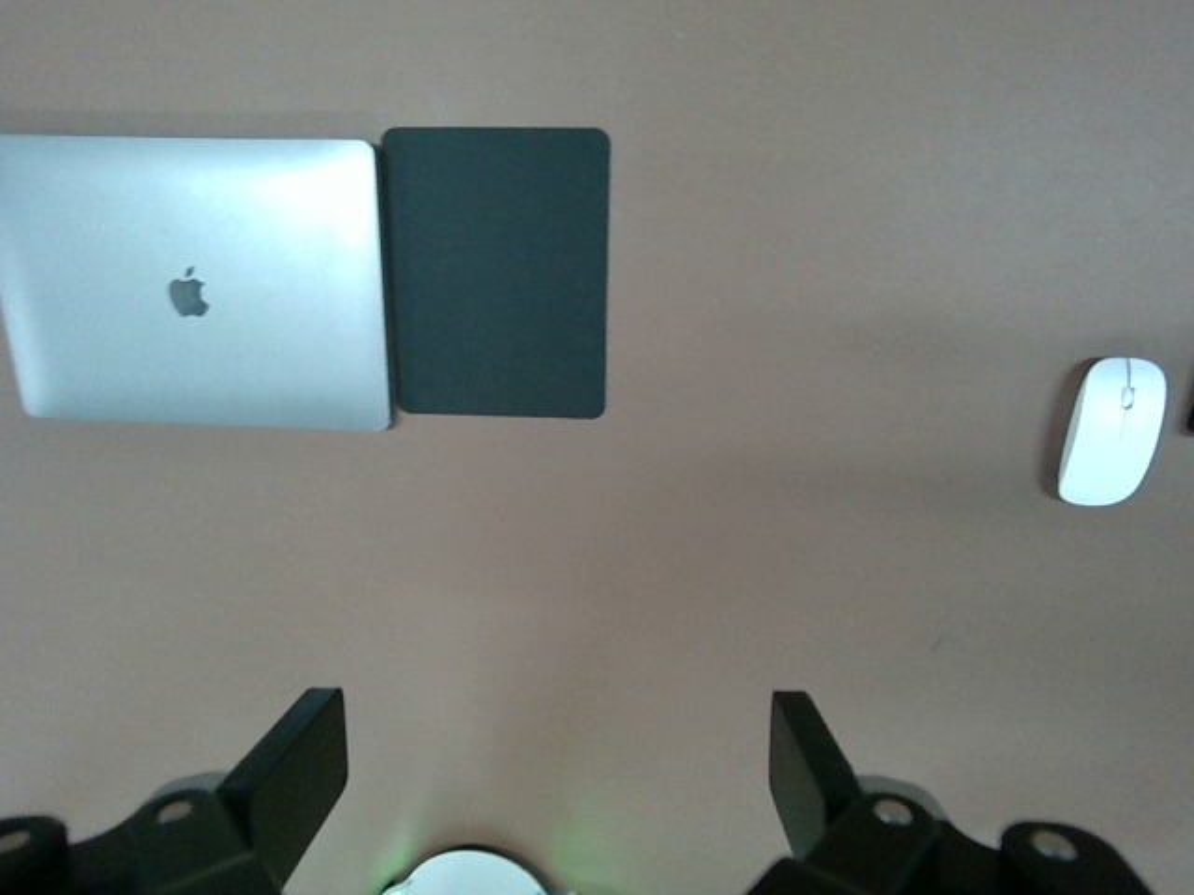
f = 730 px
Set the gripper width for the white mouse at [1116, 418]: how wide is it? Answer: 0.062 metres
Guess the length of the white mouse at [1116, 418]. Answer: 0.109 metres
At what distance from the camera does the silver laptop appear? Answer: 0.538 metres
